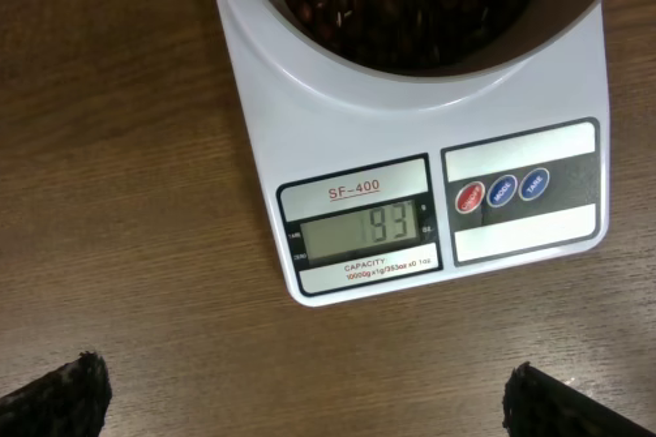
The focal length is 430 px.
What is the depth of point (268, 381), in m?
0.229
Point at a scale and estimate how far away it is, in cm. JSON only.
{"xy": [434, 176], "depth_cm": 18.6}
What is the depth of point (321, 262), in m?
0.199
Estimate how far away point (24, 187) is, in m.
0.213
